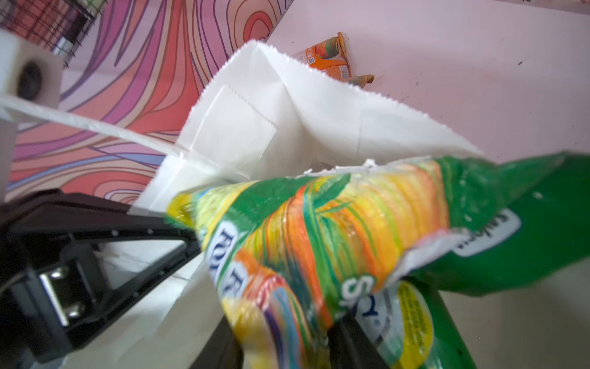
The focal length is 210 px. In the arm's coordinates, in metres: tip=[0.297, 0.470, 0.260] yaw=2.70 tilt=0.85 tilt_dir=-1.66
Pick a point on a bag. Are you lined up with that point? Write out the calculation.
Bag: at (271, 111)
Where the gripper would land if lowered straight down: (280, 301)
Error right in the picture ≈ -0.006 m
Error up in the picture ≈ 0.097 m
Picture right, in the arm's axes = (cos(yaw), sin(yaw)) = (cos(2.70), sin(2.70)) = (-0.904, 0.427)
Picture up, in the arm's axes = (-sin(yaw), cos(yaw)) = (-0.427, -0.904)
Move = error right · picture right + error up · picture up = -0.006 · (-0.904, 0.427) + 0.097 · (-0.427, -0.904) = (-0.036, -0.090) m
Goal = tip + move = (0.297, 0.470) + (-0.036, -0.090) = (0.261, 0.380) m
Distance to move = √((-0.036)² + (-0.090)²) = 0.097 m
Lined up (within 0.02 m)? 0.097 ≥ 0.02, so no
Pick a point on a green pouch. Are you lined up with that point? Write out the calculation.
Green pouch: at (319, 224)
Where the gripper would land if lowered straight down: (280, 301)
Error right in the picture ≈ 0.024 m
Error up in the picture ≈ 0.028 m
Picture right, in the arm's axes = (cos(yaw), sin(yaw)) = (cos(2.70), sin(2.70)) = (-0.904, 0.427)
Picture up, in the arm's axes = (-sin(yaw), cos(yaw)) = (-0.427, -0.904)
Move = error right · picture right + error up · picture up = 0.024 · (-0.904, 0.427) + 0.028 · (-0.427, -0.904) = (-0.034, -0.015) m
Goal = tip + move = (0.297, 0.470) + (-0.034, -0.015) = (0.263, 0.455) m
Distance to move = √((-0.034)² + (-0.015)²) = 0.037 m
Lined up (within 0.02 m)? 0.037 ≥ 0.02, so no
